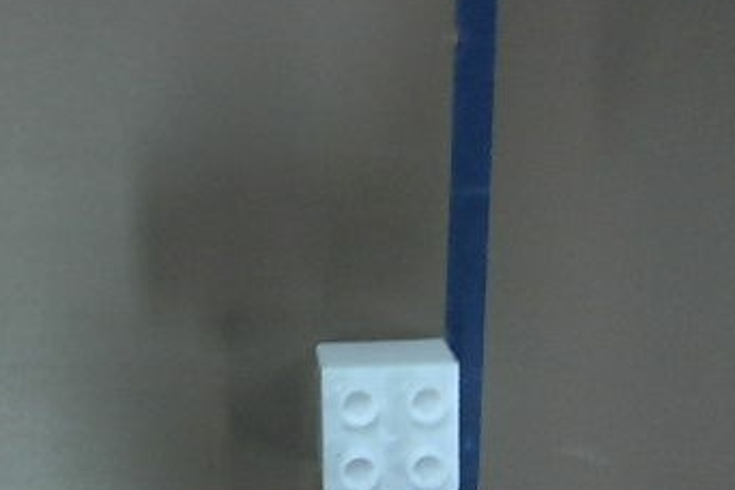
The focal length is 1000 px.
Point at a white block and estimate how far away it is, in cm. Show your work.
Pixel: (390, 394)
Edges: (320, 421), (458, 417)
Size in the image = sqrt((458 - 320)**2 + (421 - 417)**2) = 138 px
Actual size ~ 3.2 cm
Distance = focal length * actual size / size in the image = 1000 * 3.2 / 138 = 23.2 cm
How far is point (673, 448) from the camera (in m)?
0.25
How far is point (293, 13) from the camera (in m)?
0.23
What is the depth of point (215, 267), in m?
0.24
